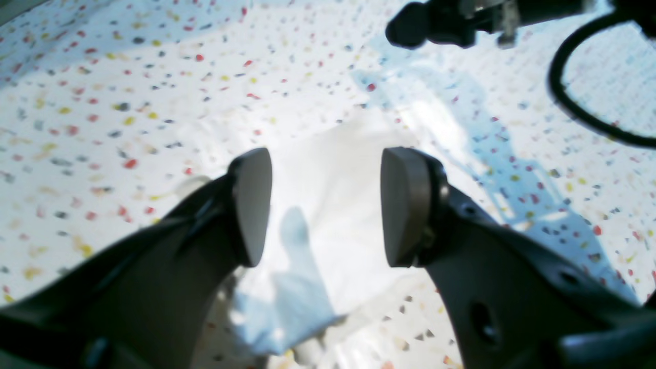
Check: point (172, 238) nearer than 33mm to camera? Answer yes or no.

No.

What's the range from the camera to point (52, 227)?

Approx. 264mm.

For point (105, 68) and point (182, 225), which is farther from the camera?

Point (105, 68).

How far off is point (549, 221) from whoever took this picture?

Approx. 323mm.

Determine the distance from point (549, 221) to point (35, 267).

Approx. 530mm.

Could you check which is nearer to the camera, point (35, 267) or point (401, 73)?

Point (35, 267).

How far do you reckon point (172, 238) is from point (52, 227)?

Approx. 306mm.

